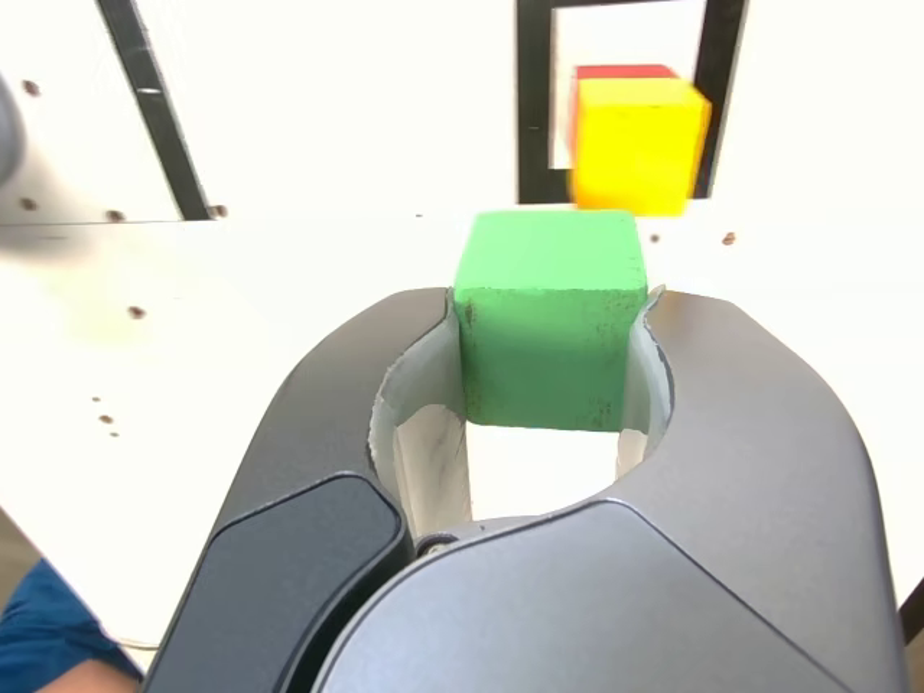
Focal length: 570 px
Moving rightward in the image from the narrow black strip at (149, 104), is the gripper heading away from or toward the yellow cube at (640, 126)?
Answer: Toward
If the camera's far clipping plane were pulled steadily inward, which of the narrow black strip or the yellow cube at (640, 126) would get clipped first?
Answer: The narrow black strip
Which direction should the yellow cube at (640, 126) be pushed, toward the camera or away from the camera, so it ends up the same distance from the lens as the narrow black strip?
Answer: Away from the camera
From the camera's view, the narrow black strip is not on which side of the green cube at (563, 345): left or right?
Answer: Right
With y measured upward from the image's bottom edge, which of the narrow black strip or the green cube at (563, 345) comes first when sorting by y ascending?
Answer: The green cube
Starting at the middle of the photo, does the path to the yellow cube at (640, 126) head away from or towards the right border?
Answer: Towards
